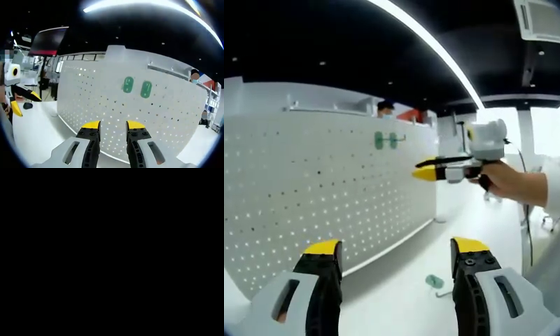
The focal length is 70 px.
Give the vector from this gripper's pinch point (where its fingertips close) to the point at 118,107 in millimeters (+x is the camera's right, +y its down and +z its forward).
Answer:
(3, 6, 85)

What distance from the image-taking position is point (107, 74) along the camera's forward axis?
0.23m

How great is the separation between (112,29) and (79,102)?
248.9 centimetres

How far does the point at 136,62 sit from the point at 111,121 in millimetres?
2660

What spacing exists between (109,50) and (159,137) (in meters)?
3.19

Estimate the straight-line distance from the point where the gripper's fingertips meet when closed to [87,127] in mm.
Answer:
66

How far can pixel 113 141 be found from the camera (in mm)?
214

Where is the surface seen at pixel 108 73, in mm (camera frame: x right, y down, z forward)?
(-14, -41, 230)

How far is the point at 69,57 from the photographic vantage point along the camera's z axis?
4266 millimetres

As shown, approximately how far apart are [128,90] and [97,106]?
0.12 m

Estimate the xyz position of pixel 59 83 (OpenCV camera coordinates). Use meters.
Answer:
(-0.331, -0.020, 0.372)

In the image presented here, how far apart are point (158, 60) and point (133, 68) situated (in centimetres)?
269.9

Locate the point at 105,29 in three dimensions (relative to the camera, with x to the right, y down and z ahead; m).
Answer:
(-0.245, -1.900, 1.928)

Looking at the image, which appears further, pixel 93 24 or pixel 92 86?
pixel 93 24

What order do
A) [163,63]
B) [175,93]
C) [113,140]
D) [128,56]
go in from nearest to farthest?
[175,93], [113,140], [163,63], [128,56]

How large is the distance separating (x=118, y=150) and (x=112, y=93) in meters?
0.22

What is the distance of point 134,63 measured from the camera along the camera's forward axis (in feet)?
8.39

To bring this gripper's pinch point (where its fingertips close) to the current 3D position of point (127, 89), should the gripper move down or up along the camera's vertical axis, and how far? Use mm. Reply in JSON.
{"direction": "up", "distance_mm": 48}

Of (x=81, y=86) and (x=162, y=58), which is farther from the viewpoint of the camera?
(x=162, y=58)

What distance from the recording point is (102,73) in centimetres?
24.1

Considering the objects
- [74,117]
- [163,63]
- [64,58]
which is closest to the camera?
[74,117]

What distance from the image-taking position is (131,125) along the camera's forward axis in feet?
0.28

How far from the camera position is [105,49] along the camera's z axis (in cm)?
323.7

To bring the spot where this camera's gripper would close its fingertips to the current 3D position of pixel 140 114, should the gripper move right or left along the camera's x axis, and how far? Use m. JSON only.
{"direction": "right", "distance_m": 0.065}

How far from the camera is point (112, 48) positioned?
280.9 centimetres

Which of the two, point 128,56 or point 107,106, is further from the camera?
point 128,56

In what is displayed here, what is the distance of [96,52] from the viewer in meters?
3.62
